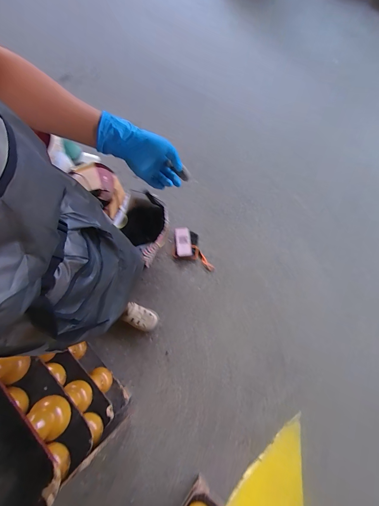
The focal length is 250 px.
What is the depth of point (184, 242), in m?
1.30
